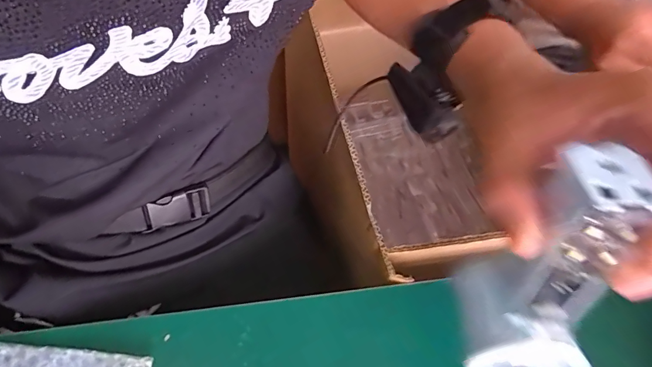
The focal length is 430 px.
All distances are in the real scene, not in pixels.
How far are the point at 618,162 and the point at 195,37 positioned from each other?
0.192m

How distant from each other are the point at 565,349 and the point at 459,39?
0.188 metres

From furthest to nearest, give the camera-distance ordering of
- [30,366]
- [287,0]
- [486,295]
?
1. [30,366]
2. [486,295]
3. [287,0]

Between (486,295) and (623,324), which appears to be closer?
(486,295)

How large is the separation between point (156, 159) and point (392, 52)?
0.418 meters

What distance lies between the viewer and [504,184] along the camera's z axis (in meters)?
0.208

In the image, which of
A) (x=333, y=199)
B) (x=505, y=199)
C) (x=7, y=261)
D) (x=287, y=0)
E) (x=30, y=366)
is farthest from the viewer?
(x=333, y=199)

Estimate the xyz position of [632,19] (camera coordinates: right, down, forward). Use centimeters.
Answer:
(32.0, -17.5, 49.4)

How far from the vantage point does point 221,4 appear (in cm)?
20.3

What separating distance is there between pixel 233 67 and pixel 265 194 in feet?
0.546

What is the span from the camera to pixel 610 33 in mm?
484

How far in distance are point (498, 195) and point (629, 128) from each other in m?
0.057

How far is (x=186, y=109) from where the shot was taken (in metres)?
0.276

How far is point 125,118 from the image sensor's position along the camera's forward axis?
0.234 m

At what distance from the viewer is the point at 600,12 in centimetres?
52.3

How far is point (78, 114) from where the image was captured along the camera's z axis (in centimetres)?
21.4

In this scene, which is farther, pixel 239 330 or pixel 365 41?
pixel 365 41

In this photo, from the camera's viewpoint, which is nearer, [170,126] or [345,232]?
[170,126]

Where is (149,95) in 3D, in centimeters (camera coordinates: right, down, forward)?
(-10.0, -4.9, 22.7)

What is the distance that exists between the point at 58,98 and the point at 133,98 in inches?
1.45

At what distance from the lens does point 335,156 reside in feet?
1.390

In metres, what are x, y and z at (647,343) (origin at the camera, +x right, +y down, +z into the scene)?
(0.236, 0.119, 0.354)

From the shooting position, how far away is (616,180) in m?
0.176
